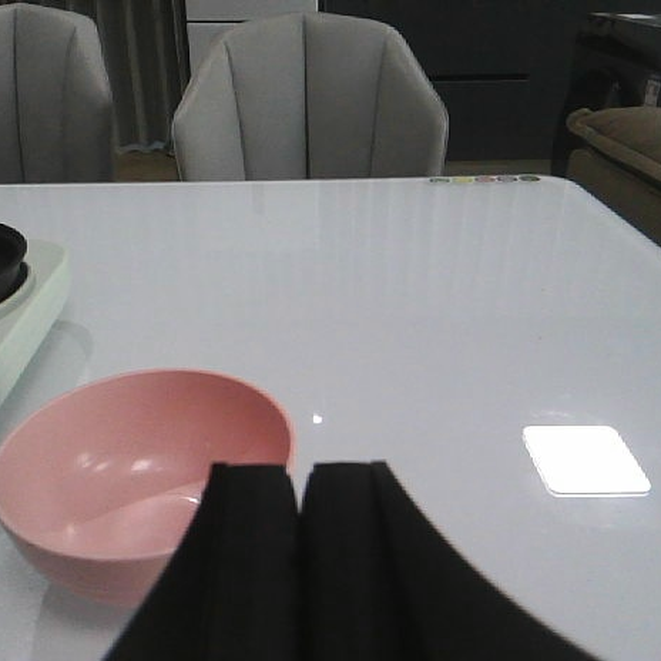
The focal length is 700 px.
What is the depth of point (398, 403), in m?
0.453
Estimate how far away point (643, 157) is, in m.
1.341
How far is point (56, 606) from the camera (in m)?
0.317
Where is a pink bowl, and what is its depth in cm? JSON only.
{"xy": [99, 477], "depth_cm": 35.2}
